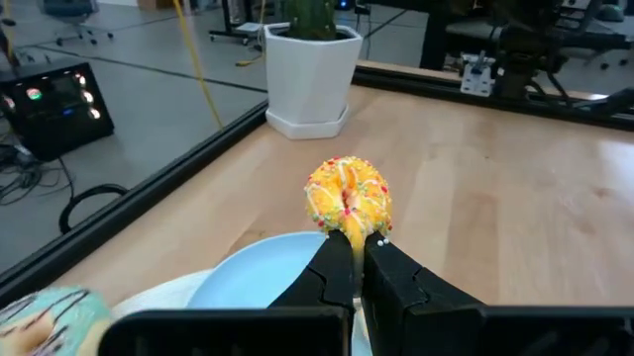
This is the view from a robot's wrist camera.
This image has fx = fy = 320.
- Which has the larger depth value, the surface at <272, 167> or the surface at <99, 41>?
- The surface at <99, 41>
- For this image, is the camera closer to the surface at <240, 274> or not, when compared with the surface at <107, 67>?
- Yes
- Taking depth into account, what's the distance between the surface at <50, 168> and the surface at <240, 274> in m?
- 2.182 metres
